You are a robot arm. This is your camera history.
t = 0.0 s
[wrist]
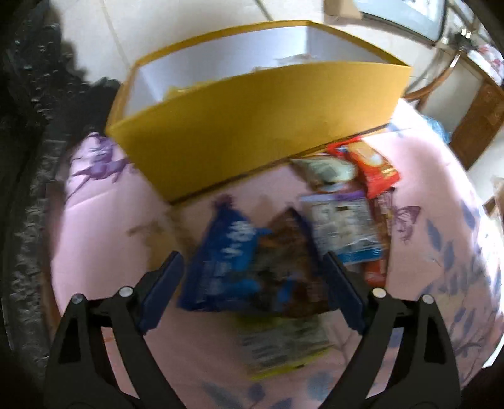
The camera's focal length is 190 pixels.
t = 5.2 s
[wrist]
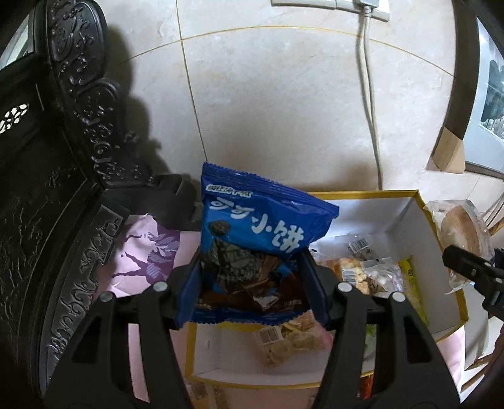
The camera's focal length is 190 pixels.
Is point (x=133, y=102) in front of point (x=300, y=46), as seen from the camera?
nope

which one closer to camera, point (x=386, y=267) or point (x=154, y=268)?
point (x=386, y=267)

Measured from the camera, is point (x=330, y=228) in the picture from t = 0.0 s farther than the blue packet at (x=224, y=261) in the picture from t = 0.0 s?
yep

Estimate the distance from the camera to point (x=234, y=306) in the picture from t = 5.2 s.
roughly 94mm

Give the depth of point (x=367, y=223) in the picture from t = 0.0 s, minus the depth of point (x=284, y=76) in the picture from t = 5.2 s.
-71mm

